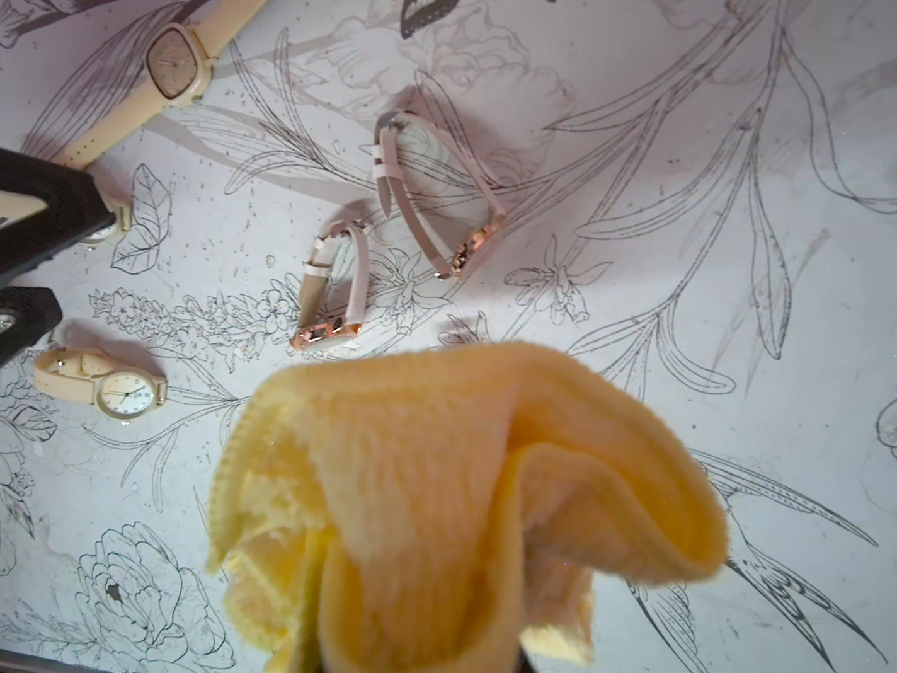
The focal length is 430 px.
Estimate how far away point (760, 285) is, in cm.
17.6
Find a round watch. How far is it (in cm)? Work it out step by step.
Position in the image: (85, 377)
Endpoints: (37, 358), (159, 405)
Span in pixels = sqrt((159 - 37)^2 + (405 - 358)^2) = 131 px
True span ≈ 8.1 cm
Depth = focal length * true span / span in pixels = 430 * 8.1 / 131 = 26.6 cm
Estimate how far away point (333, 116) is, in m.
0.210
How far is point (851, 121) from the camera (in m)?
0.159
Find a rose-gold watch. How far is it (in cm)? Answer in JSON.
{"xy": [388, 170], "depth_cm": 19.3}
